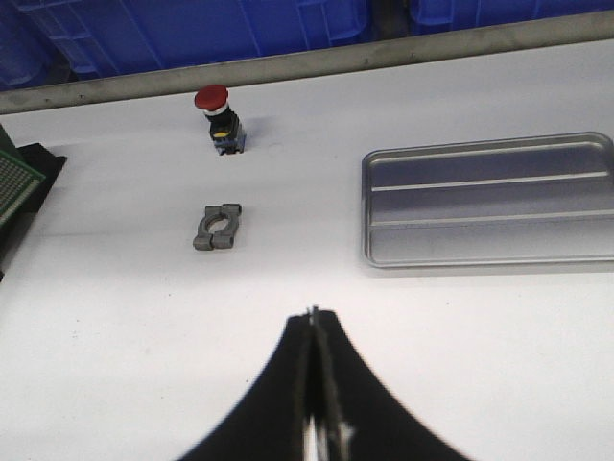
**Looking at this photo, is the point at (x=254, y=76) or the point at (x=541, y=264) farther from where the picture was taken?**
the point at (x=254, y=76)

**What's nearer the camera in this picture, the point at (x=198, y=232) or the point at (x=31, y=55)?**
the point at (x=198, y=232)

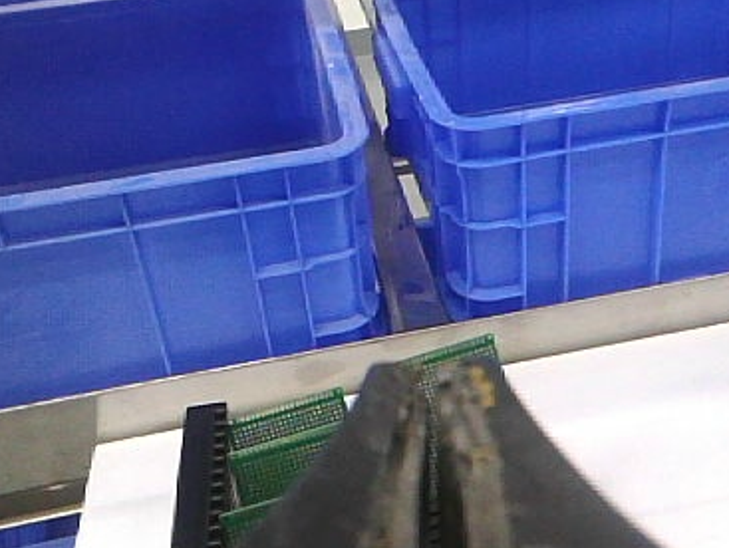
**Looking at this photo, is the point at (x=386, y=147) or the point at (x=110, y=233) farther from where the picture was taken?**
the point at (x=386, y=147)

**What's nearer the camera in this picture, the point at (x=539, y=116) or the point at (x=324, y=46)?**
the point at (x=539, y=116)

